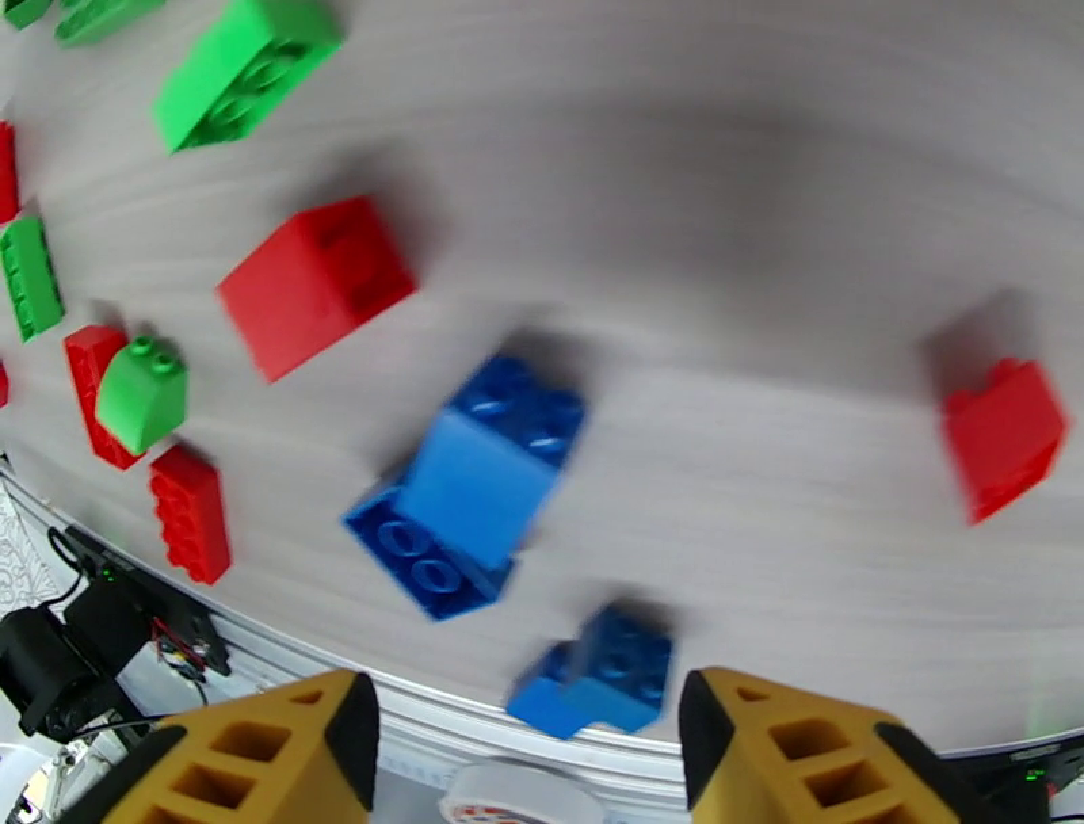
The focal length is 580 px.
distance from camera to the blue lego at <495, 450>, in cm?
About 12.7 cm
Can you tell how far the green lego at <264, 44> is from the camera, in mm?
About 96 mm
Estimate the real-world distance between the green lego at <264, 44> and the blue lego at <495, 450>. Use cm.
About 11.1 cm
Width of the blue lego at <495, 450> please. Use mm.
About 31 mm
